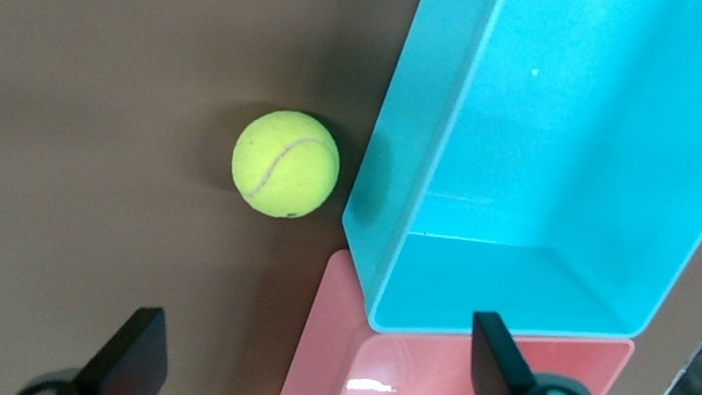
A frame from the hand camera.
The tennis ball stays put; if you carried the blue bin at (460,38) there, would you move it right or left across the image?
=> left
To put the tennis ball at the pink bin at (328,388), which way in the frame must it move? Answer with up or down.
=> down
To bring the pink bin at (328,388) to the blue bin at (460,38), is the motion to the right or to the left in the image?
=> right
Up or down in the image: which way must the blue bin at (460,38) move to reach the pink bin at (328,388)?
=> down
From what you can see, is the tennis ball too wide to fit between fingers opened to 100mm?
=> no
